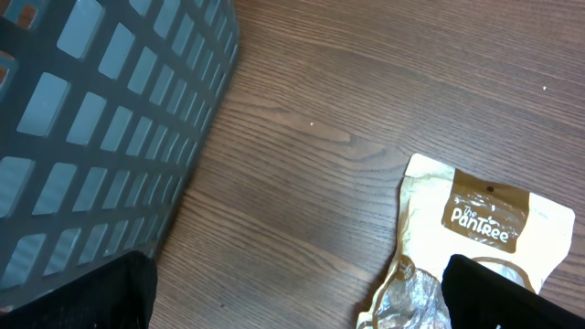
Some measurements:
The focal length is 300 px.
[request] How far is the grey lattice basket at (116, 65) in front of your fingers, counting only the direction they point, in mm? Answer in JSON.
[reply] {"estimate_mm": 88}
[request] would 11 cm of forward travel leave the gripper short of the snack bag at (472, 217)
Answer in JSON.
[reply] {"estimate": true}
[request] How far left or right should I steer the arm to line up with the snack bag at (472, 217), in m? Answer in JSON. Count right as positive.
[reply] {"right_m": 0.167}
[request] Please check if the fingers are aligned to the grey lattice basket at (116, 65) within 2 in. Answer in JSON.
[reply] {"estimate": false}
